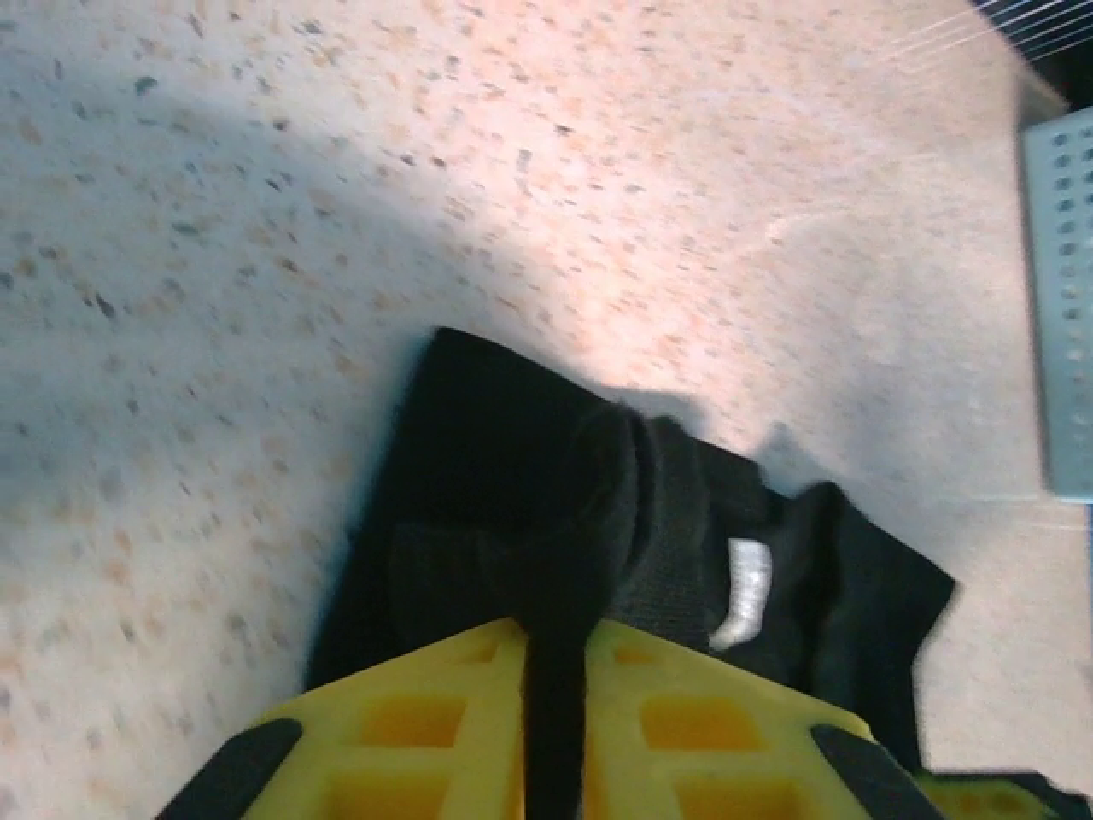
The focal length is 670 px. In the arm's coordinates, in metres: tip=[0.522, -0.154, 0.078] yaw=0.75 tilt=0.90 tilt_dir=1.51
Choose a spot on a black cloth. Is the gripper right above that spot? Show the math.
Black cloth: pixel (509, 462)
Where the gripper would land: (403, 607)
Gap right in the picture ≈ 0.025 m
Gap up in the picture ≈ 0.028 m
Picture right, in the arm's axes = (cos(yaw), sin(yaw)) = (cos(0.75), sin(0.75)) = (0.732, 0.682)
Picture up, in the arm's axes = (-sin(yaw), cos(yaw)) = (-0.682, 0.732)
Move = gap right · picture right + gap up · picture up = 0.025 · (0.732, 0.682) + 0.028 · (-0.682, 0.732) = (-0.001, 0.038) m
Goal = tip + move = (0.522, -0.154) + (-0.001, 0.038) = (0.521, -0.116) m
Length of the move = √((-0.001)² + 0.038²) = 0.038 m
Lined up (within 0.02 m)? 0.038 ≥ 0.02, so no
